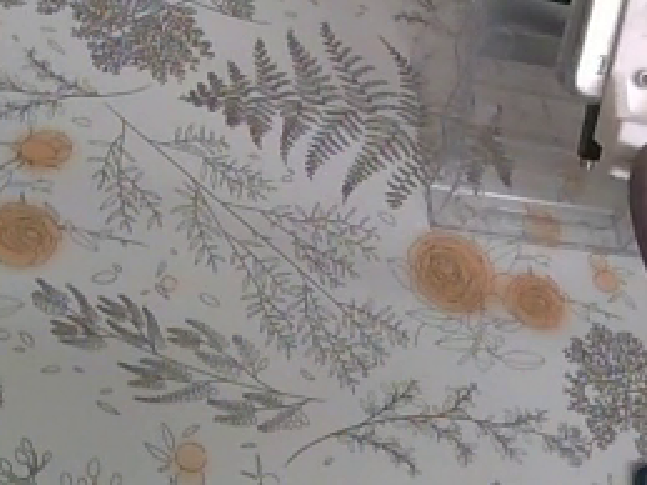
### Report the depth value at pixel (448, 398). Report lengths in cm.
About 39.3 centimeters

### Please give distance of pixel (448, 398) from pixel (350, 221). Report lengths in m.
About 0.086 meters

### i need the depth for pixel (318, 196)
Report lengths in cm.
About 42.2 centimeters

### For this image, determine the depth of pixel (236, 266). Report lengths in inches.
About 15.5 inches

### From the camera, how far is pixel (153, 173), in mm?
About 403 millimeters

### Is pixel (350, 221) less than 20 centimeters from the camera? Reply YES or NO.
NO

